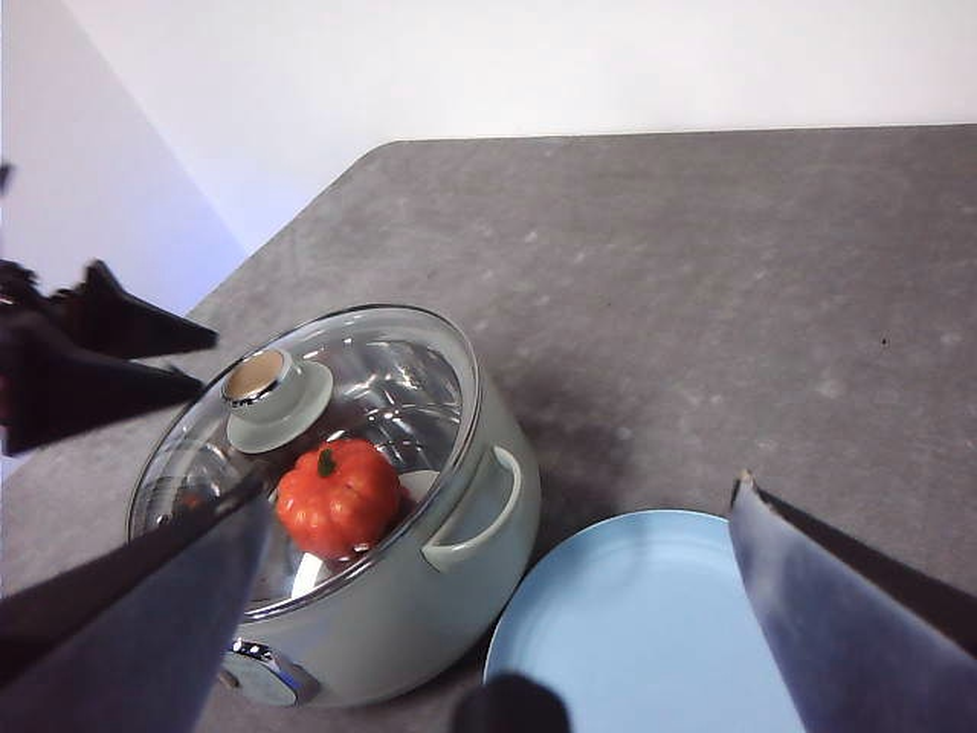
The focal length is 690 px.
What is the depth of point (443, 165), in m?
0.933
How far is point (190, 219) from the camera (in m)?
1.424
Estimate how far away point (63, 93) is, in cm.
120.8
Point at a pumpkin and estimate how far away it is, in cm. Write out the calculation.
Pixel: (338, 495)
Opposite edges: (289, 533), (389, 466)
Span in pixels = √((389 - 289)² + (533 - 466)²) = 120 px
Real span ≈ 7.4 cm
Distance from the camera = focal length · real span / span in pixels = 690 · 7.4 / 120 = 42.5 cm
